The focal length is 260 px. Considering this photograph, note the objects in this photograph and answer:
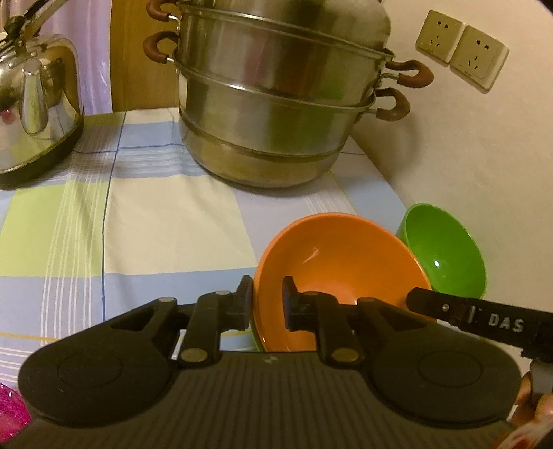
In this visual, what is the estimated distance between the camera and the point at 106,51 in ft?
2.741

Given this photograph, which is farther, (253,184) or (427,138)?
(427,138)

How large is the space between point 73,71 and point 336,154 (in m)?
0.413

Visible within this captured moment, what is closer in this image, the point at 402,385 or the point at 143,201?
the point at 402,385

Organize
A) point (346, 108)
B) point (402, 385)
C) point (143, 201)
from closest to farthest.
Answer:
point (402, 385)
point (346, 108)
point (143, 201)

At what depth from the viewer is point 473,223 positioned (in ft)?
0.970

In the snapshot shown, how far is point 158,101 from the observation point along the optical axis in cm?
43.1

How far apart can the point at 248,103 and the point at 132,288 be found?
0.716 ft

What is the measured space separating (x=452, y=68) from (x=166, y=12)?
1.414 ft

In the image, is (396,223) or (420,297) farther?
(396,223)

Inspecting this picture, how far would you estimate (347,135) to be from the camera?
0.319 m

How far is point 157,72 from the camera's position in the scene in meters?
0.384

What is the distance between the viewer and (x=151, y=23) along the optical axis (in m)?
0.305

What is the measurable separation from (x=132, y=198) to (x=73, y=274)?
4.86 inches

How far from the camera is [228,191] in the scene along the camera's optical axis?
338mm

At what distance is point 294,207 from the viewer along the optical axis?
0.346 m

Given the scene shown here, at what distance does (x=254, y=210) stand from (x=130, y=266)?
16.5 centimetres

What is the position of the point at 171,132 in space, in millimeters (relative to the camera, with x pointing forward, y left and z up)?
(397, 165, 146)

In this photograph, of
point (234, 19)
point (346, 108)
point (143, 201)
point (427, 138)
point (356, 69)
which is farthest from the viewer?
point (427, 138)

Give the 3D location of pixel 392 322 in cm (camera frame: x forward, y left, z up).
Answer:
(8.0, -4.4, -3.7)

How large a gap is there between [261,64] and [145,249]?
223mm

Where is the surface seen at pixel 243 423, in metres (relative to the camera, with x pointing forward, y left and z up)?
(0.038, 0.005, -0.039)

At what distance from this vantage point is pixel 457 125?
30.2 centimetres
